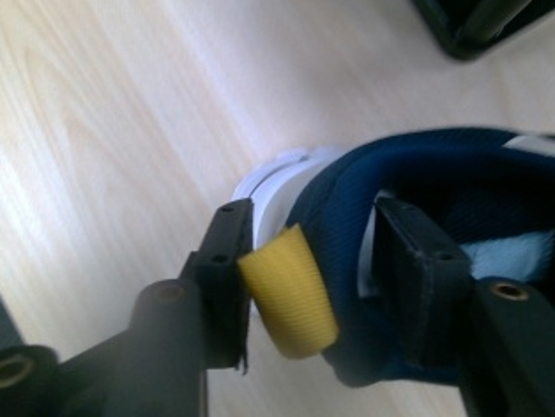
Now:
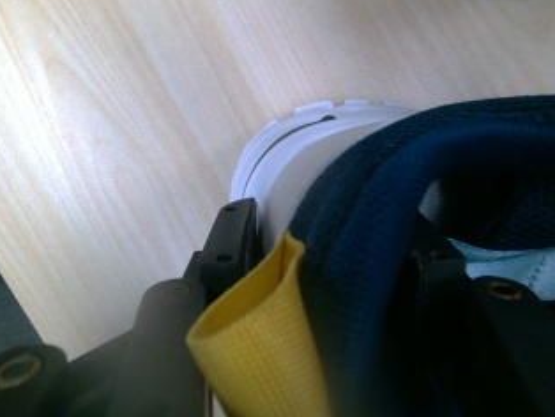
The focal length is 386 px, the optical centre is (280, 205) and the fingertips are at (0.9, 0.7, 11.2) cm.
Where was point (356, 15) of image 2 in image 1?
[320, 85]
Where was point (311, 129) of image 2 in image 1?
[291, 168]
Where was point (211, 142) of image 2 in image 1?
[207, 186]
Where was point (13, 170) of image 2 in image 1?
[31, 217]
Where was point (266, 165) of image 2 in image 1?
[256, 197]
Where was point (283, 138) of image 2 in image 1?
[268, 176]
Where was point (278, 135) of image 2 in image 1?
[264, 174]
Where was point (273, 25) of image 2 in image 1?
[256, 94]
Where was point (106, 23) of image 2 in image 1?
[121, 96]
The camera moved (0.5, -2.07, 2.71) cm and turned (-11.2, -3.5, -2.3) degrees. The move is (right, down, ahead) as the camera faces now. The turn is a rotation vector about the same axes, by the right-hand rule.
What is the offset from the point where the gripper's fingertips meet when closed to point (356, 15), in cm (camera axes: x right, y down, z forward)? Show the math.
In image 1: (320, 85)
Lens distortion: small
With the camera's turn undone = (320, 85) rotated by (11.2, 3.5, 2.3) degrees = (355, -3)
Shift in y = -3 - 15 = -18 px
Pixels from centre = -3 - 205 = -208 px
Depth = (focal length * move down - pixels from centre * move ahead) / shift = (386 * (-2.07) - (-208) * 2.71) / (-18) = (-799.02 - (-563.68)) / (-18) = -235.34 / (-18) = 13.1 cm
Right of the camera = (x - centre x) * depth / focal length = (356 - 280) * 13.1 / 386 = 2.6 cm
Down from the camera = (y - centre y) * depth / focal length = (15 - 205) * 13.1 / 386 = -6.4 cm
From the fingertips = (right, down, depth) - fingertips = (2.6, -6.4, 13.1) - (0.9, 0.7, 11.2) = (1.7, -7.1, 1.9) cm
Would the fingertips close on that exact spot? no
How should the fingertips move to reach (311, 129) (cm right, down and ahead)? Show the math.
In image 1: (291, 168)
Lens distortion: small
With the camera's turn undone = (291, 168) rotated by (11.2, 3.5, 2.3) degrees = (319, 90)
Shift in y = 90 - 129 = -39 px
Pixels from centre = 90 - 205 = -115 px
Depth = (focal length * move down - pixels from centre * move ahead) / shift = (386 * (-2.07) - (-115) * 2.71) / (-39) = (-799.02 - (-311.65)) / (-39) = -487.37 / (-39) = 12.5 cm
Right of the camera = (x - centre x) * depth / focal length = (311 - 280) * 12.5 / 386 = 1.0 cm
Down from the camera = (y - centre y) * depth / focal length = (129 - 205) * 12.5 / 386 = -2.5 cm
From the fingertips = (right, down, depth) - fingertips = (1.0, -2.5, 12.5) - (0.9, 0.7, 11.2) = (0.1, -3.2, 1.3) cm
Would the fingertips close on that exact spot? no
